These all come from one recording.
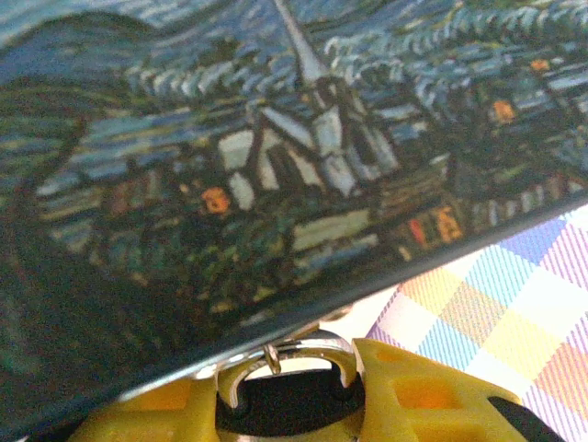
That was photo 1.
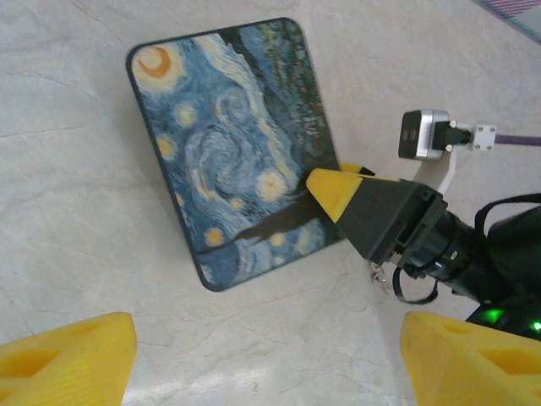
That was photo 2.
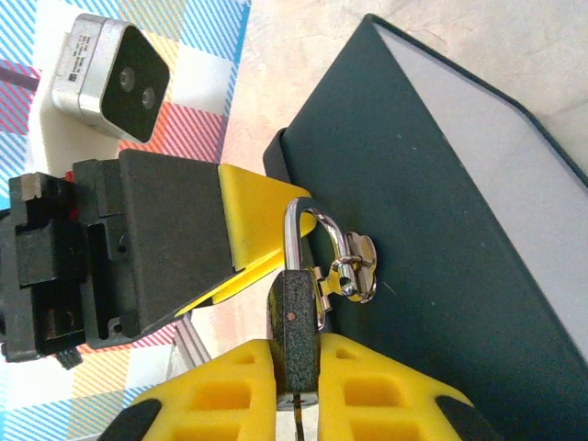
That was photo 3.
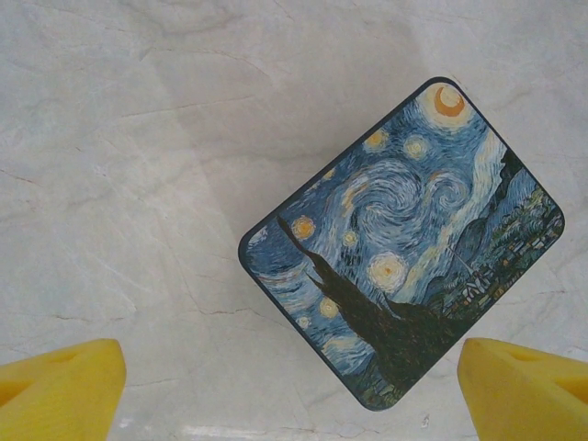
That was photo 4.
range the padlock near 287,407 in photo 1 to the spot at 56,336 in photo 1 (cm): 4
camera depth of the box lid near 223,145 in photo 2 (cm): 23
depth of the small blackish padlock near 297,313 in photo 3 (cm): 8
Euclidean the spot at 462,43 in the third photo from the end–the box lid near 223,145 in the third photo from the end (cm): 48
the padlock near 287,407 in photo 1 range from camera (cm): 6
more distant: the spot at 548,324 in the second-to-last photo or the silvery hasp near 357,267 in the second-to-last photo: silvery hasp near 357,267 in the second-to-last photo
